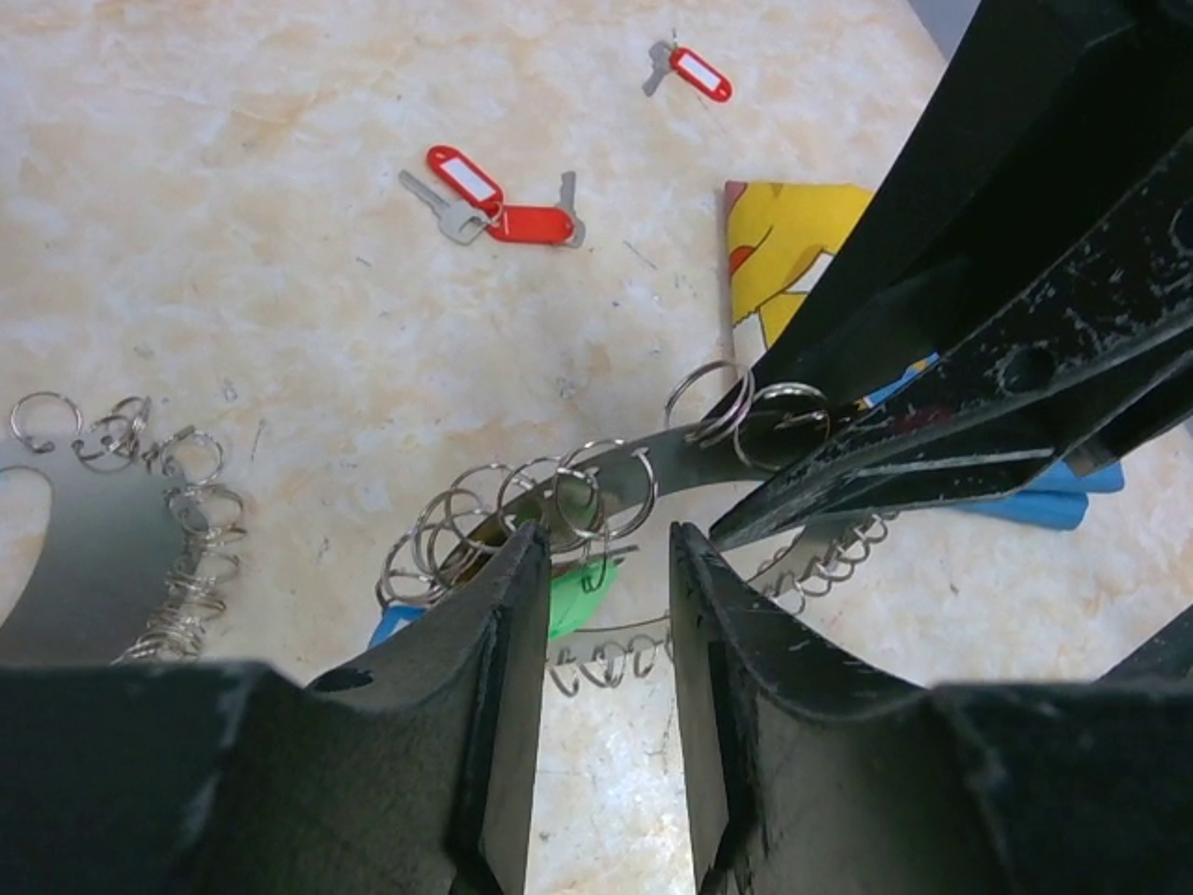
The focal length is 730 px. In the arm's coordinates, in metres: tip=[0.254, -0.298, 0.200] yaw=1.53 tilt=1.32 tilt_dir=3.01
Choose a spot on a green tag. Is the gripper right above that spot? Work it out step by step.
Green tag: pixel (578, 597)
Where the gripper would land: (590, 559)
Offset right in the image: about 0.002 m
Offset up in the image: about -0.004 m
Image right, in the arm's axes = (cos(yaw), sin(yaw)) = (cos(1.53), sin(1.53)) = (0.041, 0.999)
Image up, in the arm's axes = (-sin(yaw), cos(yaw)) = (-0.999, 0.041)
Move = offset right * image right + offset up * image up = 0.002 * (0.041, 0.999) + (-0.004) * (-0.999, 0.041) = (0.004, 0.002) m
Target = tip + move = (0.254, -0.298) + (0.004, 0.002) = (0.258, -0.296) m
Distance to move = sqrt(0.004^2 + 0.002^2) = 0.004 m
Lined up (within 0.02 m)? 0.004 < 0.02, so yes
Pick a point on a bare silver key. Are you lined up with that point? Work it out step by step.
Bare silver key: pixel (461, 222)
Where the gripper would land: (590, 559)
Offset right in the image: about -0.025 m
Offset up in the image: about 0.223 m
Image right, in the arm's axes = (cos(yaw), sin(yaw)) = (cos(1.53), sin(1.53)) = (0.041, 0.999)
Image up, in the arm's axes = (-sin(yaw), cos(yaw)) = (-0.999, 0.041)
Move = offset right * image right + offset up * image up = -0.025 * (0.041, 0.999) + 0.223 * (-0.999, 0.041) = (-0.224, -0.016) m
Target = tip + move = (0.254, -0.298) + (-0.224, -0.016) = (0.030, -0.314) m
Distance to move = sqrt((-0.224)^2 + (-0.016)^2) = 0.225 m
Lined up (within 0.02 m)? 0.225 >= 0.02, so no
